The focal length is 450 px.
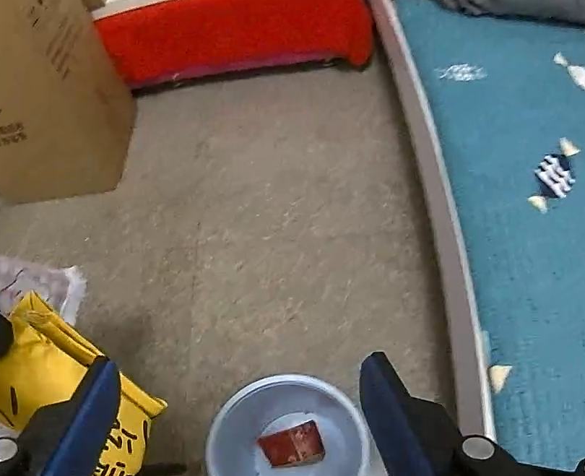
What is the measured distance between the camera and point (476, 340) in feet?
1.757

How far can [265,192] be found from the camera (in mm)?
1173

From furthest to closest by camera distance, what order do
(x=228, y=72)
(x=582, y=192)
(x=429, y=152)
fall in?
(x=228, y=72)
(x=429, y=152)
(x=582, y=192)

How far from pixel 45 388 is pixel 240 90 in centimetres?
133.2

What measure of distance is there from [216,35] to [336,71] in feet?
1.329

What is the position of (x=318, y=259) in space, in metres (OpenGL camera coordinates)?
(0.061, -0.051, -1.059)

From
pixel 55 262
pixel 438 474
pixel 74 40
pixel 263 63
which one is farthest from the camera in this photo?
pixel 263 63

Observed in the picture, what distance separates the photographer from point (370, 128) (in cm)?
123.9

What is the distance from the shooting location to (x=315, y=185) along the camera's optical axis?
1.166m

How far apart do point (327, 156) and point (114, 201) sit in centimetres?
62.0

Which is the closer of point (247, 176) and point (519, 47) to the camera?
point (519, 47)

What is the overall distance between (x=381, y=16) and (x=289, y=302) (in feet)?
2.399

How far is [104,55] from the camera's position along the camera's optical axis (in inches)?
45.27

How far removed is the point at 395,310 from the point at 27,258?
1030 mm

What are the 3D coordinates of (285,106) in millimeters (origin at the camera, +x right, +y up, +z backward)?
(-16, 399, -1319)

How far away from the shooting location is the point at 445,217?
26.68 inches

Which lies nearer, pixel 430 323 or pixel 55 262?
pixel 430 323

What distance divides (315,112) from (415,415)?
4.173 feet

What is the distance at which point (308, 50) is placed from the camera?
1264 mm

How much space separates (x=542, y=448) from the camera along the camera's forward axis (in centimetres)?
42.6

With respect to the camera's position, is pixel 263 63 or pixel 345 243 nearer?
pixel 345 243

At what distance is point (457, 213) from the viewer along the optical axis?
2.046ft

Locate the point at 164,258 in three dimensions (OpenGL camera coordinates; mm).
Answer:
(-325, -51, -1106)
